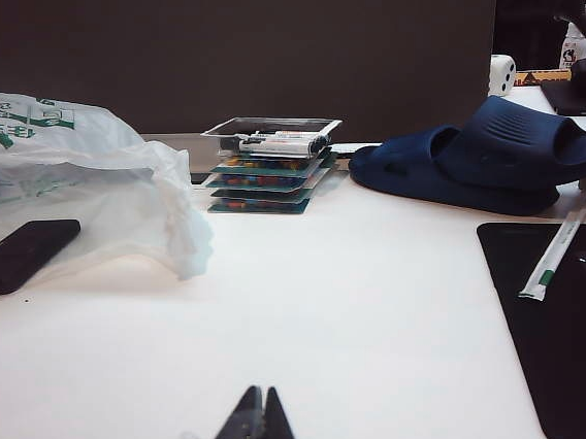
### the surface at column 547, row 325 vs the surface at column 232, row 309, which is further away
surface at column 232, row 309

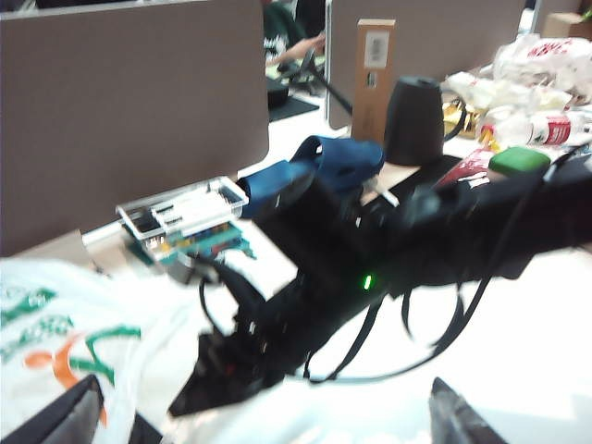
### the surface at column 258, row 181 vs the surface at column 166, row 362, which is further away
surface at column 258, row 181

